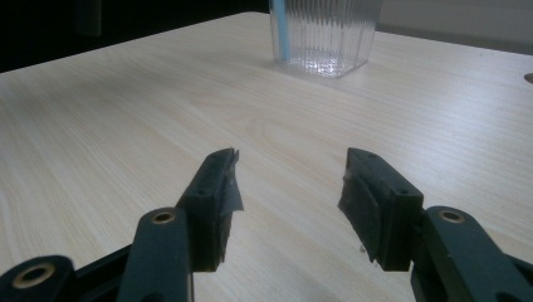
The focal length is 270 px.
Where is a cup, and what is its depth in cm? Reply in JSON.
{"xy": [323, 34], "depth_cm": 29.1}
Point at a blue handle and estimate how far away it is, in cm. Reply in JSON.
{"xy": [282, 28], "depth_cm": 32.2}
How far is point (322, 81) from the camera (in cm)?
31.0
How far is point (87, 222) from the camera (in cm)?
16.5
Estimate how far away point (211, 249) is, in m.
0.072
